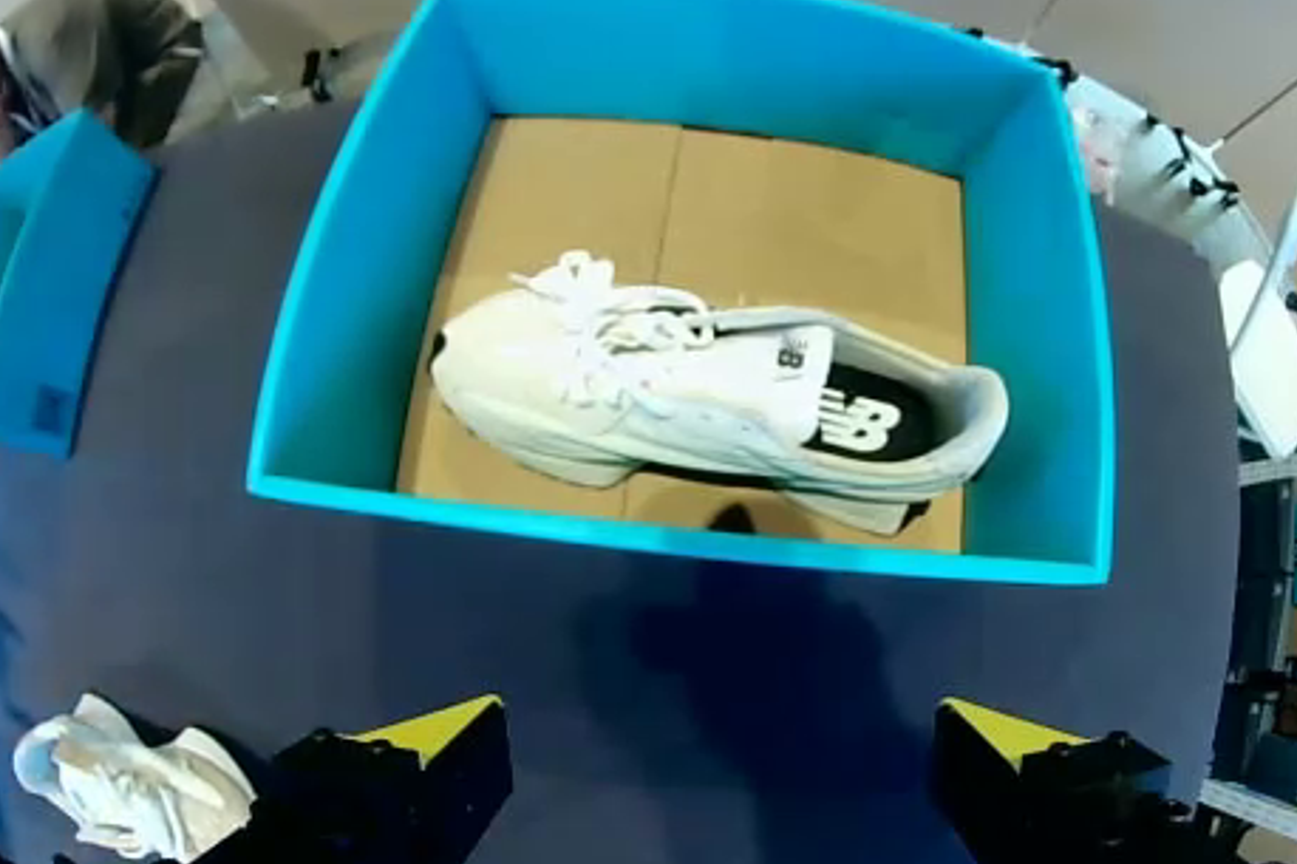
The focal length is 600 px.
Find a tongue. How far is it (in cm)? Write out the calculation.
Position in the image: (768, 375)
Endpoints: (684, 358), (820, 387)
Apparent size = sqrt((820 - 684)**2 + (387 - 358)**2) = 139 px
Actual size ~ 6.0 cm
Distance = focal length * actual size / apparent size = 600 * 6.0 / 139 = 25.9 cm
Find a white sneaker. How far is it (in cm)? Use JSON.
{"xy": [590, 378], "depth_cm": 25.9}
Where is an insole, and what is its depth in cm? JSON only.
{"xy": [873, 417], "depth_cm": 31.1}
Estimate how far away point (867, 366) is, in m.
0.299
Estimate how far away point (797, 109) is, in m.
0.337
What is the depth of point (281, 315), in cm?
19.9
